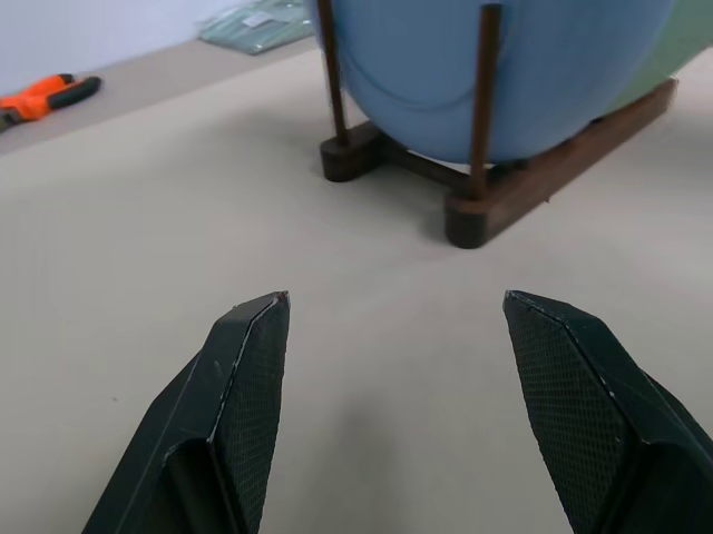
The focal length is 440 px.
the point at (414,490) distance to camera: 11.5 cm
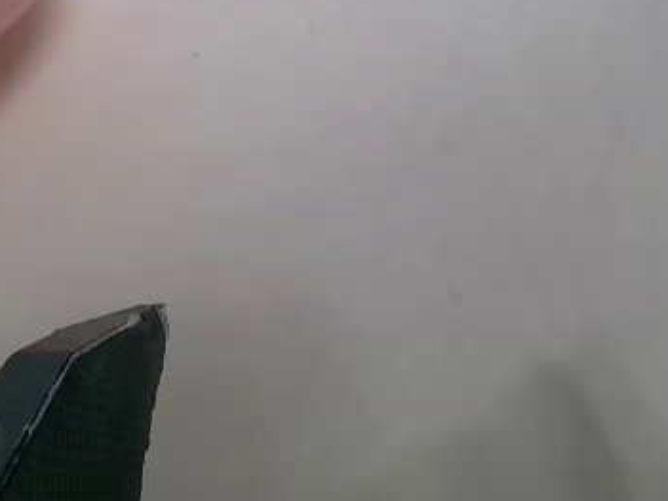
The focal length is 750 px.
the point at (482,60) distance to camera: 17.1 cm
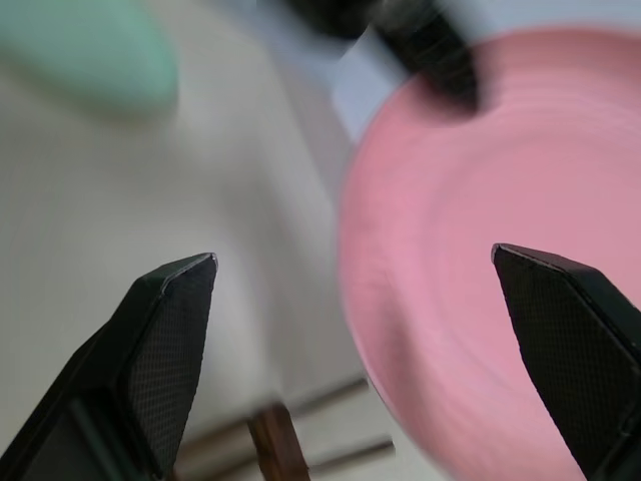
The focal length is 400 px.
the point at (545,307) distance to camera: 8.0 cm
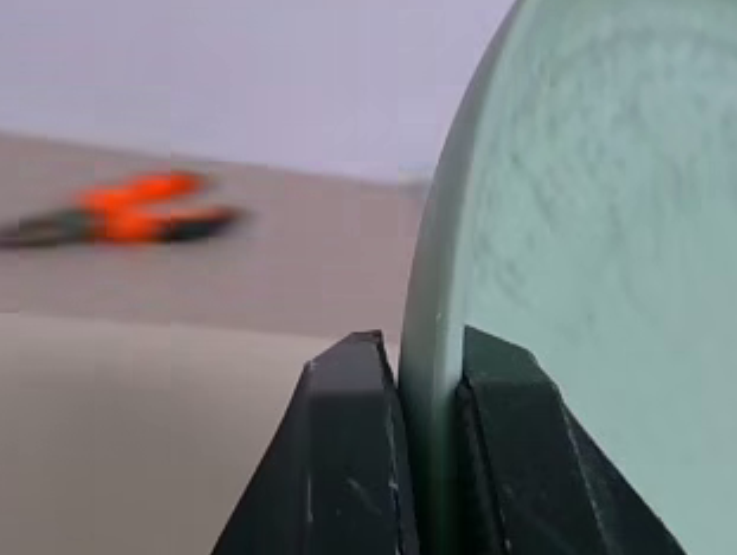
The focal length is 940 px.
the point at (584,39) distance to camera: 14.3 cm
